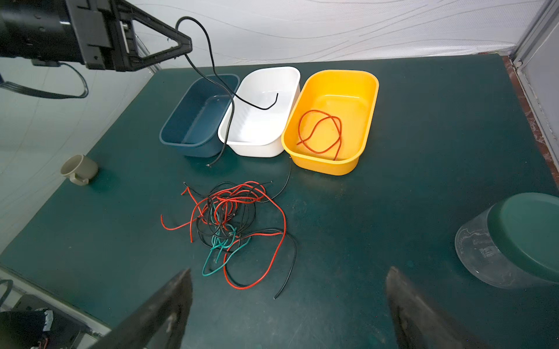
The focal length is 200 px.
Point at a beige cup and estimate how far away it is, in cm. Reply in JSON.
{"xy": [80, 169], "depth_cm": 52.4}
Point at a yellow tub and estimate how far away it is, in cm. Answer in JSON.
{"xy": [327, 164], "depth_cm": 35.5}
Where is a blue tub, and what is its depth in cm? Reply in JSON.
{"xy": [194, 147], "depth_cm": 44.9}
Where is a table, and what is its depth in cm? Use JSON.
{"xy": [424, 121], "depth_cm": 42.2}
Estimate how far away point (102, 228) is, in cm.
46.5
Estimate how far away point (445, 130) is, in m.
0.400
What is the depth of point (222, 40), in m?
0.668
